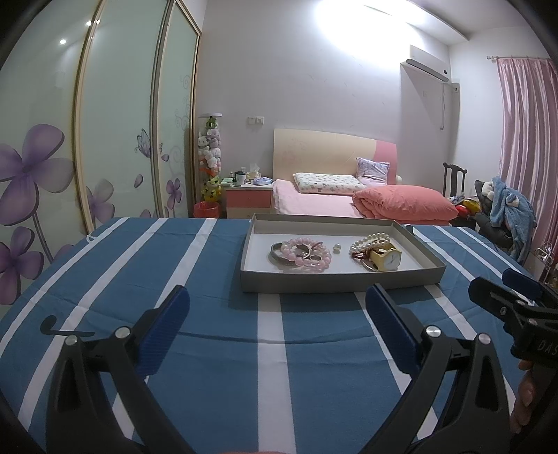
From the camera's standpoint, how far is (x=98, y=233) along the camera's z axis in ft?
1.280

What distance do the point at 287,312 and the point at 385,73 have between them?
9.509 feet

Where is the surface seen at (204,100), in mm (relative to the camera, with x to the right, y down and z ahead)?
(-802, -1381, 1924)

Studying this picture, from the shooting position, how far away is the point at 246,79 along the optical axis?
6.177 feet

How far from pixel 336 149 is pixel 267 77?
1.112m

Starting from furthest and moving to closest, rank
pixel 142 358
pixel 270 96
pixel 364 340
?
1. pixel 270 96
2. pixel 364 340
3. pixel 142 358

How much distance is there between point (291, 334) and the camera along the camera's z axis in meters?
0.211

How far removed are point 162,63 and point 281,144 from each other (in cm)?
144.4

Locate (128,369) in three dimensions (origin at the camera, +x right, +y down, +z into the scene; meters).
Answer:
(-0.044, 0.042, 0.041)

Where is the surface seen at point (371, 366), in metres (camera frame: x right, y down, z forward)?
(0.093, 0.139, 0.167)

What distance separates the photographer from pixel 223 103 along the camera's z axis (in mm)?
1965

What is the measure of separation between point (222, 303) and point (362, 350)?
0.571ft

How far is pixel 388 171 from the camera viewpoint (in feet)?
7.414

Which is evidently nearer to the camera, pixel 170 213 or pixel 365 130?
pixel 170 213

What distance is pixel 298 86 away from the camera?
1.951 meters

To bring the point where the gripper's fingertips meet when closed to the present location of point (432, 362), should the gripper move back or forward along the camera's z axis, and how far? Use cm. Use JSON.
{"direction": "back", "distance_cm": 8.8}

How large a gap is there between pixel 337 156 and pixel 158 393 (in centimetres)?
238.9

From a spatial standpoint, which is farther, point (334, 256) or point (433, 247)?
point (433, 247)

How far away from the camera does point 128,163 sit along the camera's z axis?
1011 mm

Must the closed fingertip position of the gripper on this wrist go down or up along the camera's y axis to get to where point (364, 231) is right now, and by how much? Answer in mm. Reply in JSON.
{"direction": "up", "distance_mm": 28}

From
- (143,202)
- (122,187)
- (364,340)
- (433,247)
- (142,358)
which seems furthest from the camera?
(143,202)

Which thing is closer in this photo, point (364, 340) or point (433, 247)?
point (364, 340)

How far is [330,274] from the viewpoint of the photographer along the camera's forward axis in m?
0.259

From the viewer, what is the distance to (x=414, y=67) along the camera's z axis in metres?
1.779

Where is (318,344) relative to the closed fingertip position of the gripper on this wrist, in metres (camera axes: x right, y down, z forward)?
(0.042, 0.087, 0.068)

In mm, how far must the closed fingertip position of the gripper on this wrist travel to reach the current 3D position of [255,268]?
197

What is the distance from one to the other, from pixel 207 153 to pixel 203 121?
1.208 feet
